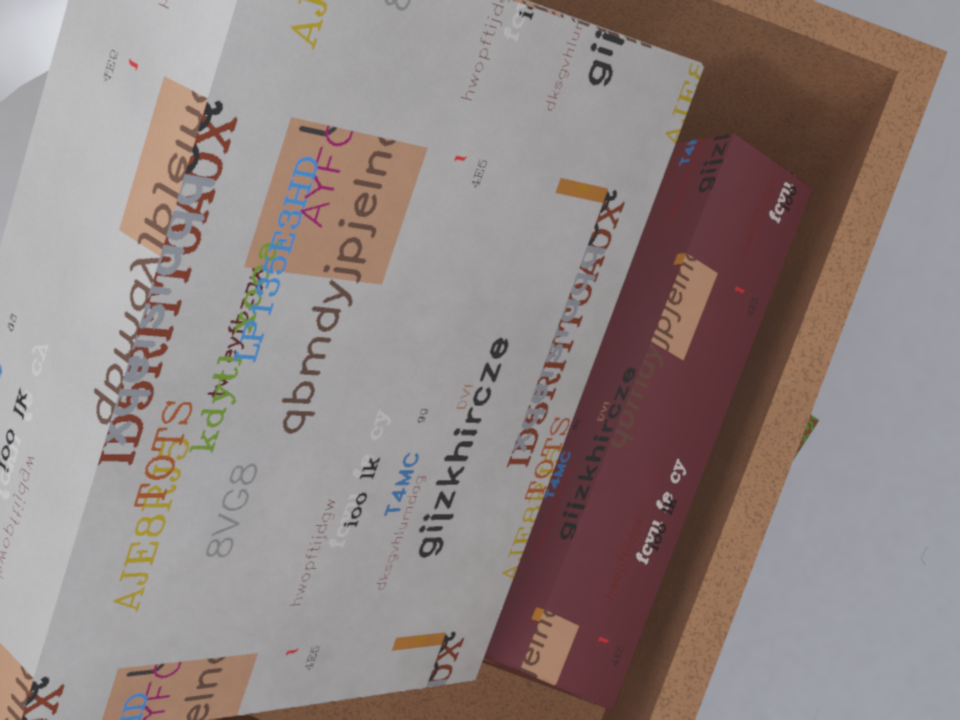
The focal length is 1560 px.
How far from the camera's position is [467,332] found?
16.37 inches

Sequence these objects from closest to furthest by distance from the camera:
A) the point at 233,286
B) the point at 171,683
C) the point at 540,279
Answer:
the point at 233,286
the point at 171,683
the point at 540,279

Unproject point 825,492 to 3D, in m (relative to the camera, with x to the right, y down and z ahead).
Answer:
(0.142, 0.054, 0.642)

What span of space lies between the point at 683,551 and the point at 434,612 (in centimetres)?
13.9

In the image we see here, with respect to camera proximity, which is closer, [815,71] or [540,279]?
[540,279]

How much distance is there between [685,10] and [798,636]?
0.261 meters

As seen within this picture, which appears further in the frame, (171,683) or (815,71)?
(815,71)

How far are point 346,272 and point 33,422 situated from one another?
0.081 m

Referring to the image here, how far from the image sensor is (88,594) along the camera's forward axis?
0.361 metres

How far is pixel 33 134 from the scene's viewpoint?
372mm

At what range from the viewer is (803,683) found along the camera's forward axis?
0.627m

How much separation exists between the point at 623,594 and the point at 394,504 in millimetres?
101

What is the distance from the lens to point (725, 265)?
1.665 ft

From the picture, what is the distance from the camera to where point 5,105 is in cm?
53.8

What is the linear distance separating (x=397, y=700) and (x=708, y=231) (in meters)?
0.239

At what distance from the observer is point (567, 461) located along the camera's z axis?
50.1 centimetres

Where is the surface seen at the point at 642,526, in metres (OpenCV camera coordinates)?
(0.051, 0.053, 0.493)

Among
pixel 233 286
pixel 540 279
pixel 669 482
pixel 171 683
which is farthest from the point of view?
pixel 669 482

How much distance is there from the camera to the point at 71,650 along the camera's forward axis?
0.364 m

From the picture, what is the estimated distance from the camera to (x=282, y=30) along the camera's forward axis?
1.098 ft

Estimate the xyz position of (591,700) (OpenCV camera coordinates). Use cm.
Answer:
(3.5, 10.6, 48.5)

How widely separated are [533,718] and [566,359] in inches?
8.77
